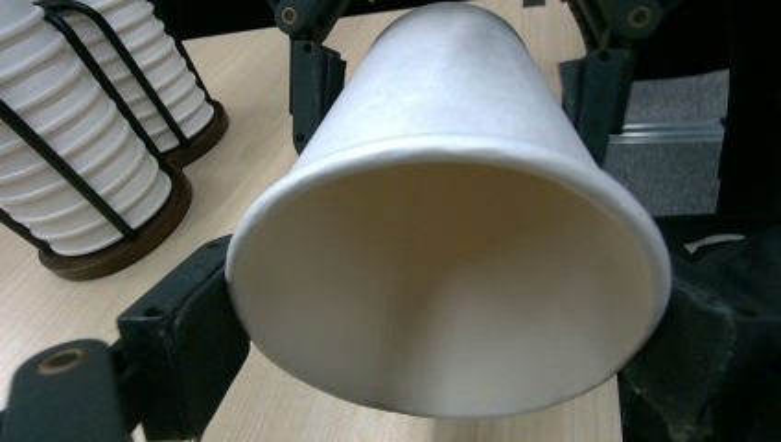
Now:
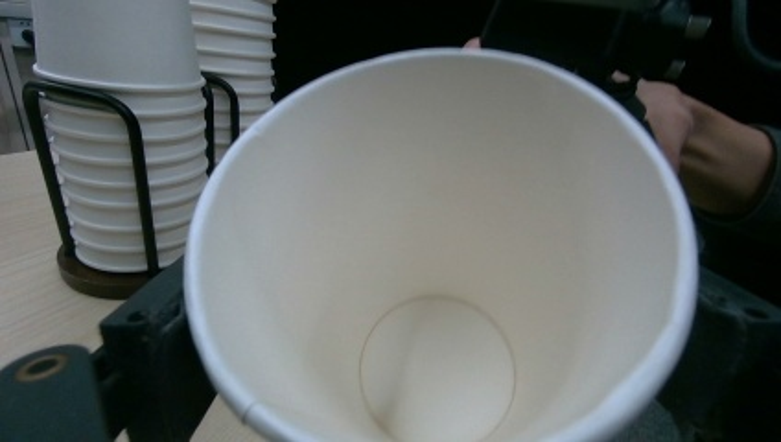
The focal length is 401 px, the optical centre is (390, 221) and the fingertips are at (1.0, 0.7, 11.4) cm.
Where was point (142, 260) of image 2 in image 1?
[113, 229]
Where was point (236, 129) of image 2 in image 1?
[126, 54]
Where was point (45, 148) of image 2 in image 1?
out of view
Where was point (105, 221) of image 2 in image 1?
[51, 210]
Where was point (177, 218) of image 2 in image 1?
[117, 175]
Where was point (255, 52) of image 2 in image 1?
out of view
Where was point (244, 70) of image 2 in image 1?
out of view
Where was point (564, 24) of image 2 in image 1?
out of view
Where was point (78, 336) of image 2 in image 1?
[95, 318]
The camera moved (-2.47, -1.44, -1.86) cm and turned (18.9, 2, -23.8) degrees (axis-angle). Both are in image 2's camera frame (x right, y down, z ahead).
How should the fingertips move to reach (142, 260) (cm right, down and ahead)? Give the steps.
Same point in image 1: (113, 229)
Lens distortion: small
Without the rotation = (113, 229) rotated by (-18.9, -2, 23.8) degrees = (82, 241)
Shift in x = 82 - 142 = -60 px
Pixels from centre = 82 - 390 = -308 px
Depth = (focal length * move right - pixels from centre * move ahead) / shift = (401 * (-2.47) - (-308) * (-1.86)) / (-60) = (-990.47 - 572.88) / (-60) = -1563.35 / (-60) = 26.1 cm
Right of the camera = (x - centre x) * depth / focal length = (142 - 390) * 26.1 / 401 = -16.1 cm
Down from the camera = (y - centre y) * depth / focal length = (260 - 221) * 26.1 / 401 = 2.5 cm
Offset = (right, down, depth) - fingertips = (-16.1, 2.5, 26.1) - (1.0, 0.7, 11.4) = (-17.1, 1.8, 14.7) cm
Between the fingers? no
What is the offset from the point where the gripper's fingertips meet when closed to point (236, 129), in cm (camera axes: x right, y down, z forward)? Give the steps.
Same point in image 1: (126, 54)
Lens distortion: small
Without the rotation = (126, 54) rotated by (-18.9, -2, 23.8) degrees = (194, 106)
Shift in x = 194 - 236 = -42 px
Pixels from centre = 194 - 390 = -196 px
Depth = (focal length * move right - pixels from centre * move ahead) / shift = (401 * (-2.47) - (-196) * (-1.86)) / (-42) = (-990.47 - 364.56) / (-42) = -1355.03 / (-42) = 32.3 cm
Right of the camera = (x - centre x) * depth / focal length = (236 - 390) * 32.3 / 401 = -12.4 cm
Down from the camera = (y - centre y) * depth / focal length = (129 - 221) * 32.3 / 401 = -7.4 cm
Offset = (right, down, depth) - fingertips = (-12.4, -7.4, 32.3) - (1.0, 0.7, 11.4) = (-13.4, -8.1, 20.9) cm
Between the fingers? no
